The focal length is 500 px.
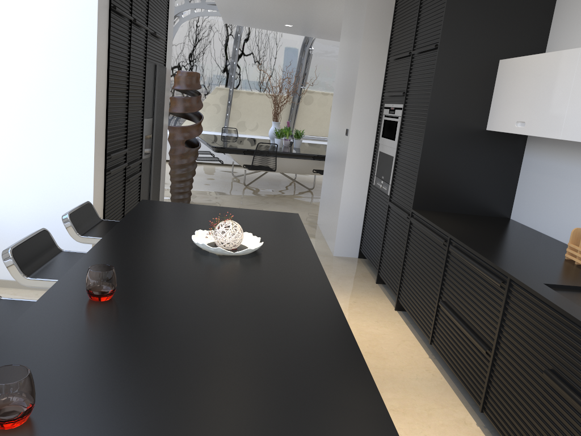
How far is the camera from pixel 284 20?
8.49 m

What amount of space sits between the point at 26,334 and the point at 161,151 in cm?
481

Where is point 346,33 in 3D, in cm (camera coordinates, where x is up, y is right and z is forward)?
(217, 66, 592)

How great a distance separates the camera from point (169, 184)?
8.58 meters

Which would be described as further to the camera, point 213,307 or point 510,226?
point 510,226

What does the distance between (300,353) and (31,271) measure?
1.31 m

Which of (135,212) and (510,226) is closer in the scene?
(135,212)

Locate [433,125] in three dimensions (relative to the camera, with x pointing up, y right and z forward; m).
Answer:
(0.70, 1.08, 3.80)

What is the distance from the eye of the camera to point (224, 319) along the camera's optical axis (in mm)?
1613

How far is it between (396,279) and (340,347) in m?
2.77

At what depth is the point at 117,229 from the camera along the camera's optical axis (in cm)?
248

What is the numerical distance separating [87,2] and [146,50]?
4.81 ft

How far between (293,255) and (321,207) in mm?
4330

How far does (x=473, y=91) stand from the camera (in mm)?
3765

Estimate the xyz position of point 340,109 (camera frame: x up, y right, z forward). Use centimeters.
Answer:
(126, 59, 586)

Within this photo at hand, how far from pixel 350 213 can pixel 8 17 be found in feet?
11.4

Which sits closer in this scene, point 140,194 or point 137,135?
point 137,135

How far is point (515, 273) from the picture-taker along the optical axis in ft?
8.16

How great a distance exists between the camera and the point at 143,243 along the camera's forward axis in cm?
231

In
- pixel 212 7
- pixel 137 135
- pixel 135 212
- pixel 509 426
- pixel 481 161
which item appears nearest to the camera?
pixel 509 426

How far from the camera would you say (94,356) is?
4.29ft

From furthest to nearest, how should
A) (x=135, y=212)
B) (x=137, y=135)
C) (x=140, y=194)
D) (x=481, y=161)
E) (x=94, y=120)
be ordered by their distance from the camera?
(x=140, y=194)
(x=137, y=135)
(x=481, y=161)
(x=94, y=120)
(x=135, y=212)

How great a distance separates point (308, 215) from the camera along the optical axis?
24.1 feet
